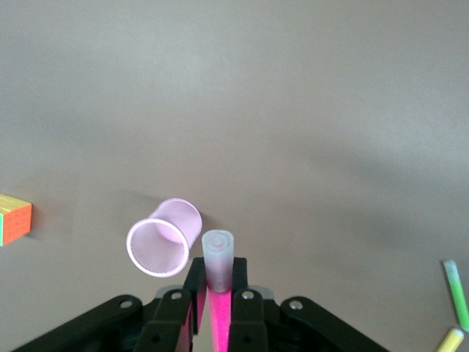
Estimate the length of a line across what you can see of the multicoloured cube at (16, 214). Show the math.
Real span ≈ 7.3 cm
Edge pixels: (16, 198), (16, 239)
Span in pixels = 239 − 198 = 41 px
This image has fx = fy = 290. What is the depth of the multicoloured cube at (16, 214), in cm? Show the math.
Depth = focal length × real span / span in pixels = 290 × 7.3 / 41 = 51.6 cm
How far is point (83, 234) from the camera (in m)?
0.525
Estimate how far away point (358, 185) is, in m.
0.444
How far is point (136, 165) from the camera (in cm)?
47.8
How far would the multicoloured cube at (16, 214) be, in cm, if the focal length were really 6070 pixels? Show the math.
Depth = focal length × real span / span in pixels = 6070 × 7.3 / 41 = 1080.8 cm
